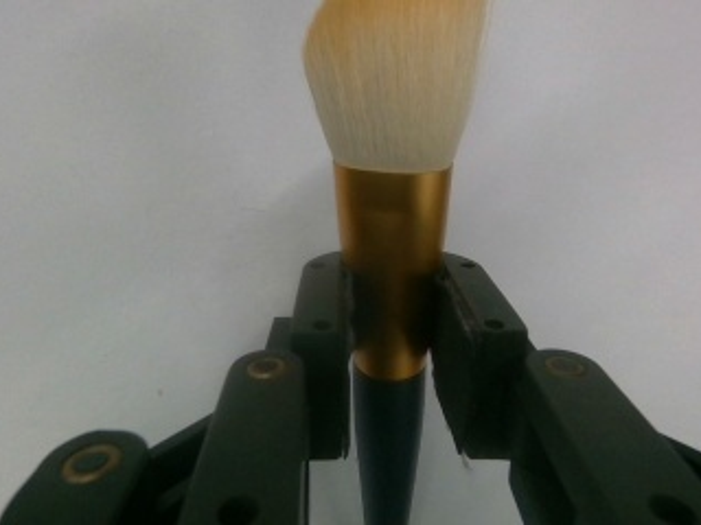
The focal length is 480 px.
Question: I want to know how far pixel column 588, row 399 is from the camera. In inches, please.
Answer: 2.5 in

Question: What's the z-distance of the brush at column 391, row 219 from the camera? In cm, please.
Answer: 7.6 cm

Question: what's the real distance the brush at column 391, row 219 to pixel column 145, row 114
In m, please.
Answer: 0.107 m

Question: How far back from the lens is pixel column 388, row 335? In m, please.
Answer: 0.088 m

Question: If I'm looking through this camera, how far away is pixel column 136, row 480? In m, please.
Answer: 0.055 m

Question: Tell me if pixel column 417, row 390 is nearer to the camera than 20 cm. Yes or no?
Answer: yes

